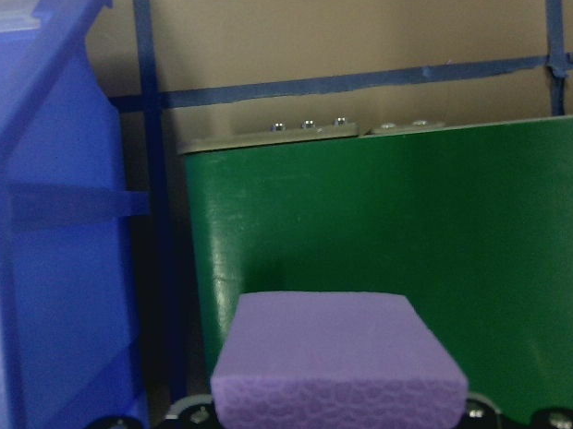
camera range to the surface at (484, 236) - 188 millimeters.
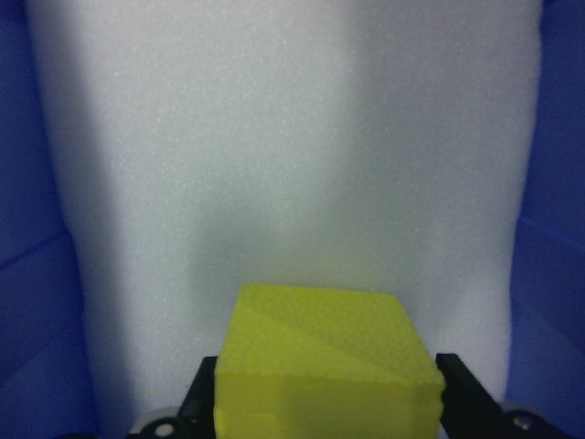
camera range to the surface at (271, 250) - 171 millimeters.
